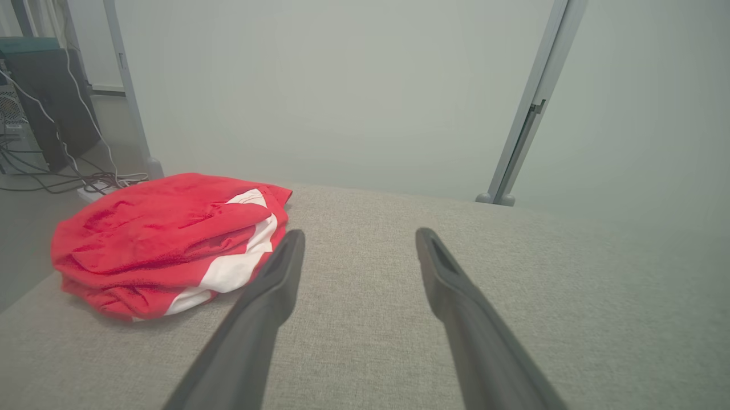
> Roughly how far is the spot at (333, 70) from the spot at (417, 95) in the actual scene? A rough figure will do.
21 cm.
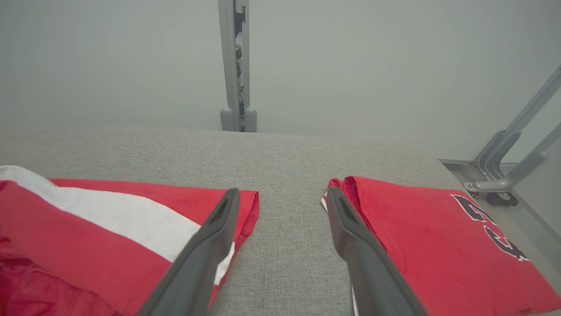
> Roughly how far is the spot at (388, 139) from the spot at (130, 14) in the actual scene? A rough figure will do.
87 cm.
